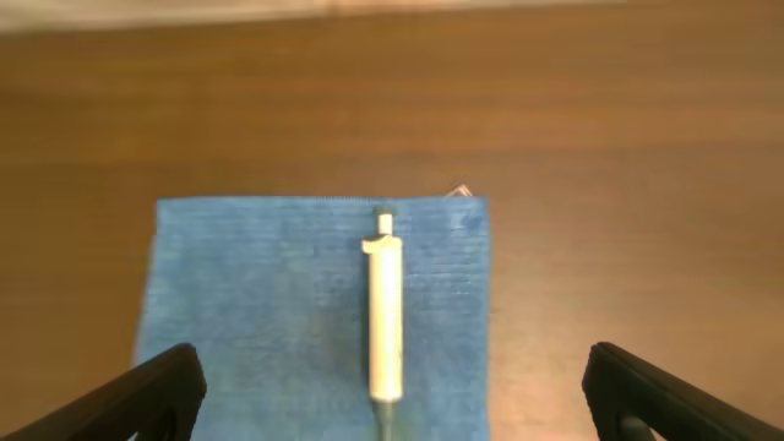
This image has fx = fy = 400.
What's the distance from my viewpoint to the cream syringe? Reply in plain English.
0.311 m.
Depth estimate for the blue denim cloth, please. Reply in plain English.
Depth: 0.329 m.
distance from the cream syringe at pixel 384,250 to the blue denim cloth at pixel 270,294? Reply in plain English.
0.103 m or so.
